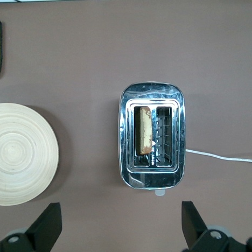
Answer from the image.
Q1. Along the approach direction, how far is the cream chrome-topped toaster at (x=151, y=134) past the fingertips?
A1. 27.6 centimeters.

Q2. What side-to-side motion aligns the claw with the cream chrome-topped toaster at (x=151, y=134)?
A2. 4.7 centimeters right.

